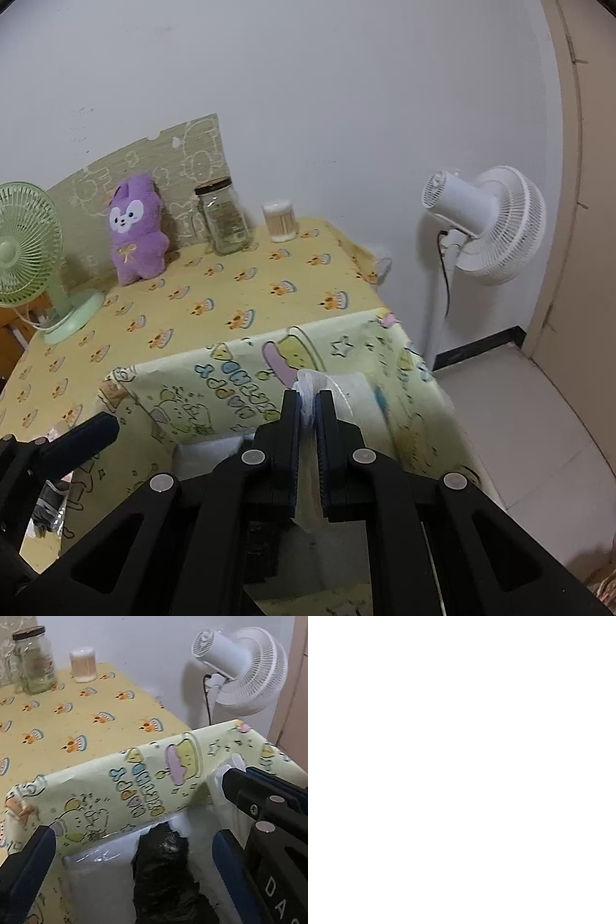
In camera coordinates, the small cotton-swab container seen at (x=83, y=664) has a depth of eighteen inches.
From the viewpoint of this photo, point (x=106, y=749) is thirteen inches away.
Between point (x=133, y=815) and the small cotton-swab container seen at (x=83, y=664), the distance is sixteen inches.
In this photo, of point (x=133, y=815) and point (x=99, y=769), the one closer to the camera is point (x=99, y=769).
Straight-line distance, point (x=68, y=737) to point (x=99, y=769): eight inches.
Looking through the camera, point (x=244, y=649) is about twenty-four inches away.
